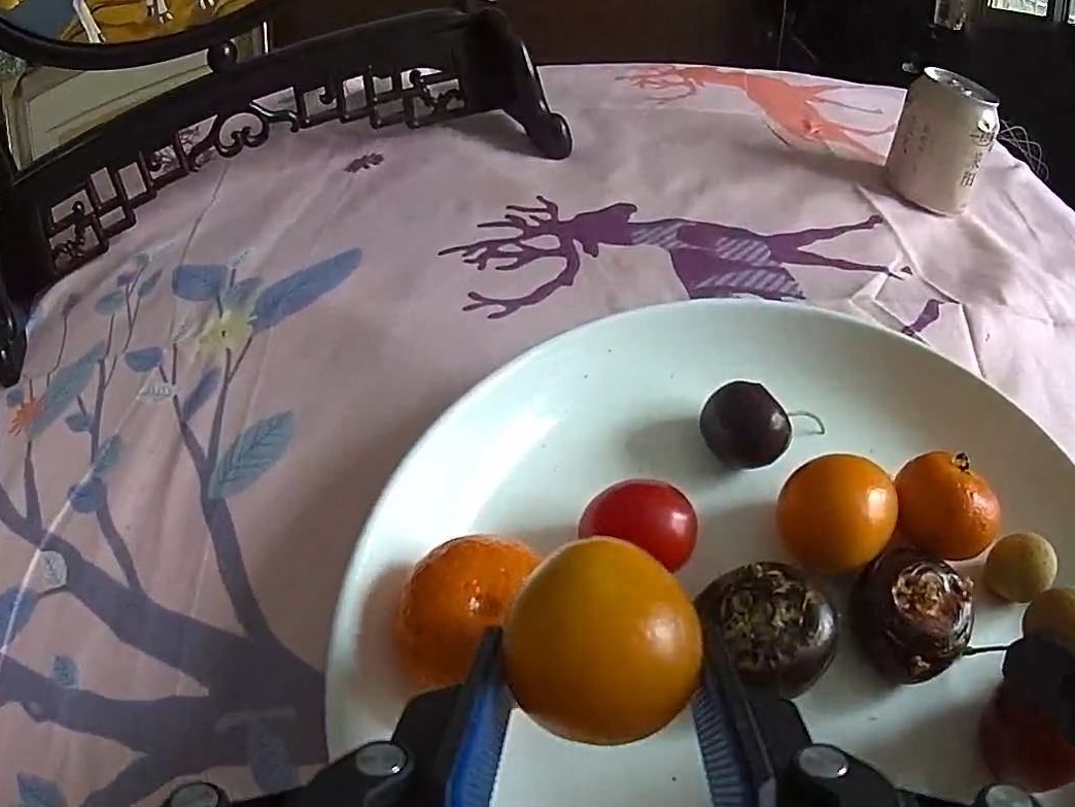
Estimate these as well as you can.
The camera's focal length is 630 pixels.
To pick up the orange at column 600, row 642, how wide is it across? I need it in cm. Round it. Answer in a sentence.

The span of the orange at column 600, row 642 from edge to edge is 4 cm.

distance from camera to the orange at column 600, row 642? I need it in cm. Round it. Answer in a sentence.

In this image, the depth of the orange at column 600, row 642 is roughly 10 cm.

Which is nearer to the camera, would you say: the red tomato at column 652, row 516 or the drink can? Answer in a sentence.

Weighing the red tomato at column 652, row 516 against the drink can for camera distance, the nearer is the red tomato.

